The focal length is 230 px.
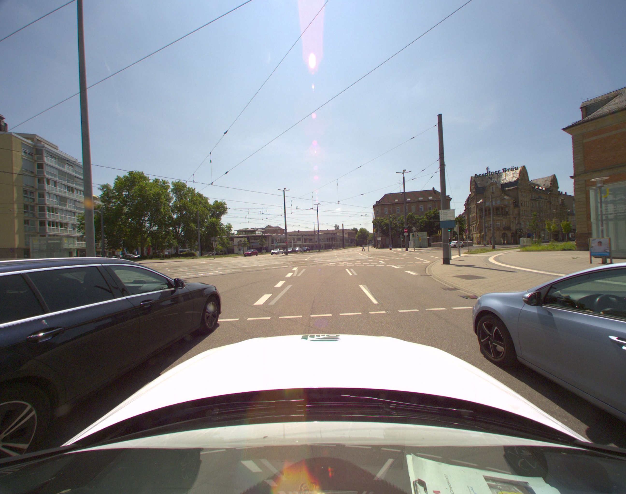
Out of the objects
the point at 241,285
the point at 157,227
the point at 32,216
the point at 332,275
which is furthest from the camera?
the point at 157,227

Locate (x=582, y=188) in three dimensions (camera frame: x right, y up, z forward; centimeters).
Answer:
(2293, 492, 2028)

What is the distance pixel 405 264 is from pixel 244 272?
37.2 feet

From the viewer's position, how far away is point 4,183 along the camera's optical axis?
130 feet

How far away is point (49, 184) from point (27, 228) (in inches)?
410

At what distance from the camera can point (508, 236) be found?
247 feet

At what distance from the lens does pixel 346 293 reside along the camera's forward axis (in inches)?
300

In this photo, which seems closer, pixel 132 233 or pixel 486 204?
pixel 132 233

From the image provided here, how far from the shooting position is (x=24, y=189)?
4196 cm

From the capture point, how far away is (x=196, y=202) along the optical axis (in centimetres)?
6347

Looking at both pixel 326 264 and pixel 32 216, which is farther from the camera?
pixel 32 216

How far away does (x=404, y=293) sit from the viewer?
7483 millimetres

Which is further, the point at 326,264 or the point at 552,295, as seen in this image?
the point at 326,264

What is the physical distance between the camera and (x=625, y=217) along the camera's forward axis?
509 inches

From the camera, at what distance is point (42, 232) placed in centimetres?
4461

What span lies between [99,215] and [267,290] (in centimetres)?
5999

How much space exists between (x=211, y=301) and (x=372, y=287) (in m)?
5.80

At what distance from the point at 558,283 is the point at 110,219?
64734 mm

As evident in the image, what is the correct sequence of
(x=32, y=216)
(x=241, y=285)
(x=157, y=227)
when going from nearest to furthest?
(x=241, y=285), (x=32, y=216), (x=157, y=227)

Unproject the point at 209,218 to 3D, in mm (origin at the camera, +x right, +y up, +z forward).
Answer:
(-32266, 8065, 70238)

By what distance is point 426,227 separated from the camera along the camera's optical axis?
7098 cm

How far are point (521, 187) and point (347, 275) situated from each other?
9787 centimetres

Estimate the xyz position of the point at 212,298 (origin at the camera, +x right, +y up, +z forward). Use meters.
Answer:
(-2.04, -1.02, 4.54)
